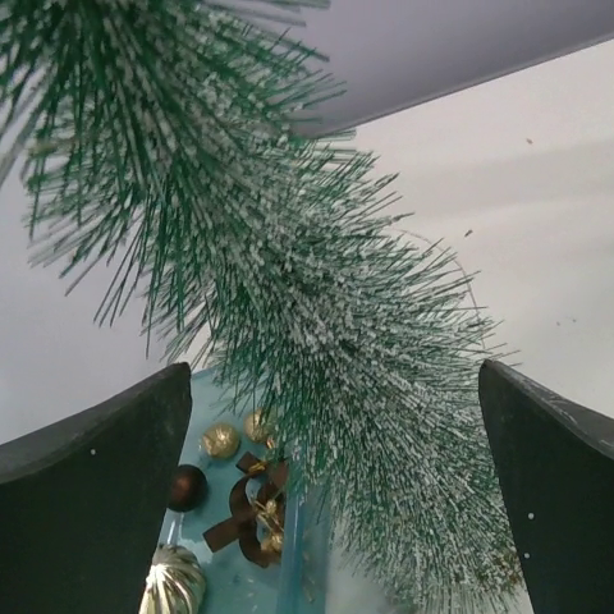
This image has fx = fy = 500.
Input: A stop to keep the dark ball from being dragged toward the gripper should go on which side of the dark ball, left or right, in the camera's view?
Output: Right.
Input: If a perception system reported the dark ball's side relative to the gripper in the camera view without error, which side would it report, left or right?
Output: Left.
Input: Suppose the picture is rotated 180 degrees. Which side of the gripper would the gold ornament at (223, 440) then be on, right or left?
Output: Right.
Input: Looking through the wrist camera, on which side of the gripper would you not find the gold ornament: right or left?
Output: Right.
